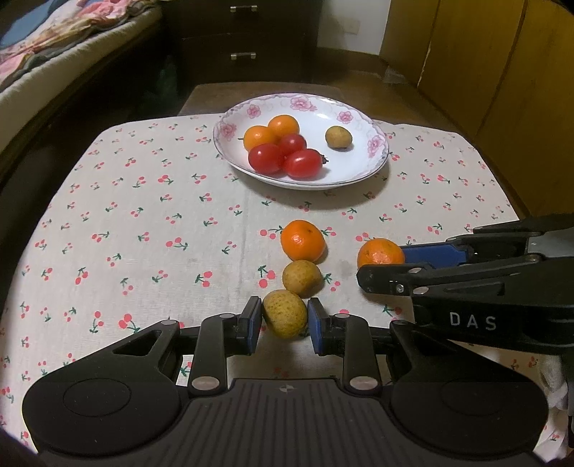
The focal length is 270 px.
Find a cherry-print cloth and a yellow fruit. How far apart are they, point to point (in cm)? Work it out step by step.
Cherry-print cloth: pixel (152, 231), depth: about 21.5 cm
Yellow fruit: pixel (283, 308), depth: about 14.4 cm
Gap in the image plane: about 12.5 cm
Depth gap = 21.5 - 14.4 = 7.1 cm
Distance = sqrt(gap in the image plane^2 + depth gap^2) = sqrt(12.5^2 + 7.1^2) = 14.4 cm
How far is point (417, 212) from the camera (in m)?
0.250
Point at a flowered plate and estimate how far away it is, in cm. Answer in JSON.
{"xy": [315, 114], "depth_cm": 32.0}
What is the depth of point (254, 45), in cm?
78.9
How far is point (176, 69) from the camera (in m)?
0.788
